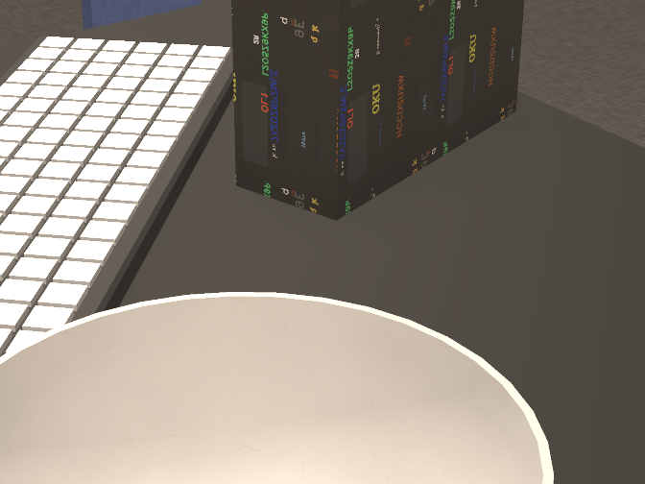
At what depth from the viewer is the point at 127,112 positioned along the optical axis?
0.748 meters

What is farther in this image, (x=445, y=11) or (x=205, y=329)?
(x=445, y=11)

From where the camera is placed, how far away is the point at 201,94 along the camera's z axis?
0.772 meters

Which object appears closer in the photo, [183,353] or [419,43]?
[183,353]

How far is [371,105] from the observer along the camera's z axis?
67.1 cm

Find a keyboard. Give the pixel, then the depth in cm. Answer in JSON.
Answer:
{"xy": [45, 199], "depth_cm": 65.7}

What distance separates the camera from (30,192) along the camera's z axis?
66.3cm

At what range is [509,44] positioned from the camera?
2.509ft

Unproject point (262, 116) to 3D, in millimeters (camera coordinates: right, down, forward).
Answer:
(-29, -60, 680)

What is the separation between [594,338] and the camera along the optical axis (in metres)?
0.585

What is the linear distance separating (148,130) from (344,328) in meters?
0.281

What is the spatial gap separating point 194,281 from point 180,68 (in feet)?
0.707

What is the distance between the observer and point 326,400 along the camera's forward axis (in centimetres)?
49.0

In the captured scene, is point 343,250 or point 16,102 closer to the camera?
point 343,250

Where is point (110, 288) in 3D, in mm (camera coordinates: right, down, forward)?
(-88, 19, 592)

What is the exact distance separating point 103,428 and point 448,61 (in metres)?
0.316

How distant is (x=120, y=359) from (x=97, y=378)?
10mm

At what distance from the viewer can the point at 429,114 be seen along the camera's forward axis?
71.8 centimetres
